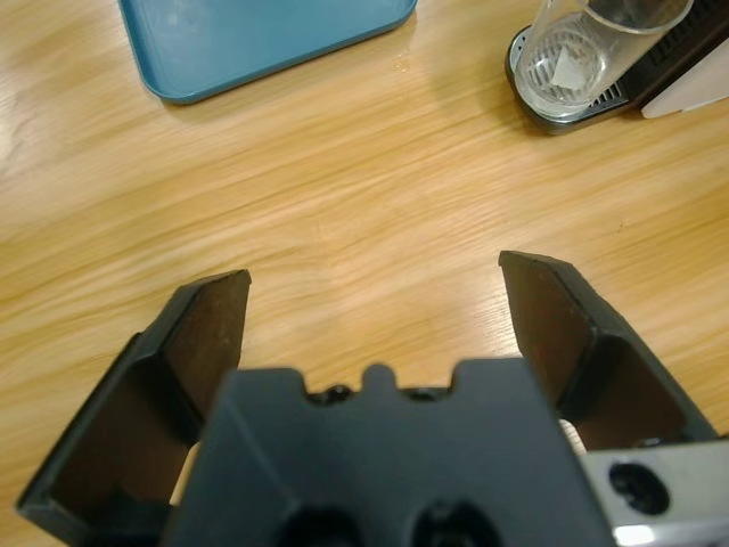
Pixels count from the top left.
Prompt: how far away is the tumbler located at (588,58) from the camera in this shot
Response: 19.7 cm

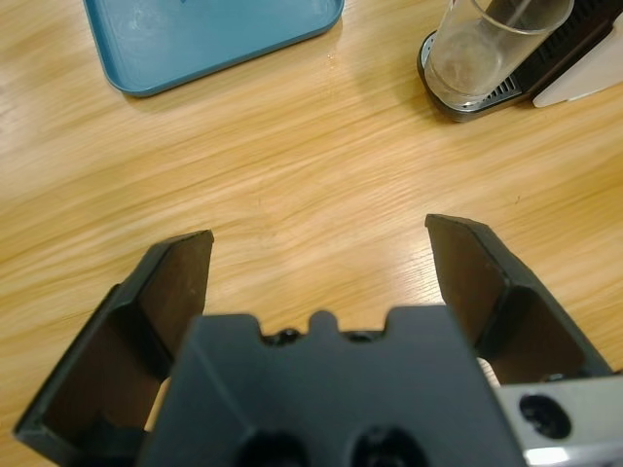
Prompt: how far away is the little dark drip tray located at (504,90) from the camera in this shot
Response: 25.2 cm

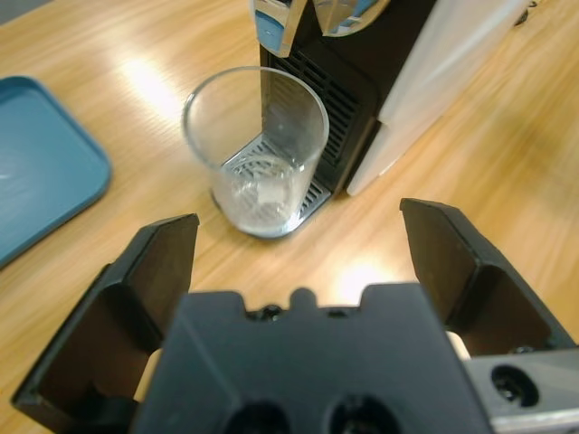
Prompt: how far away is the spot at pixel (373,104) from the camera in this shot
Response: 13.4 cm

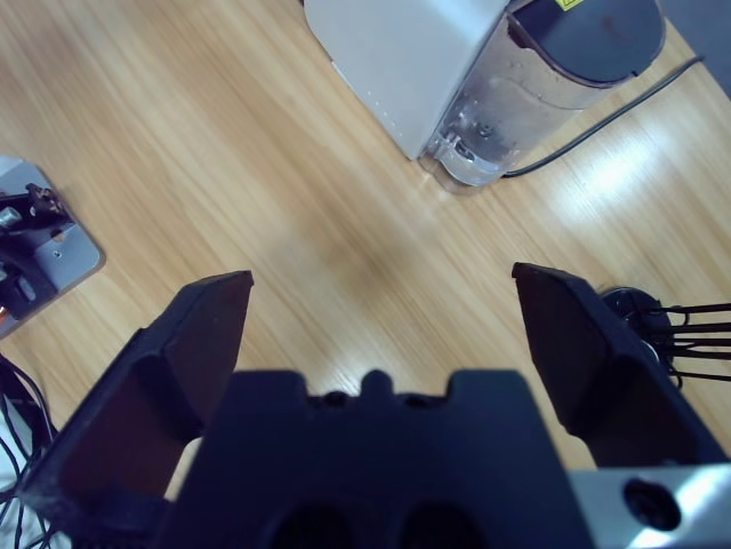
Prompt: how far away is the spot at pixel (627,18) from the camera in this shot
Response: 18.7 cm

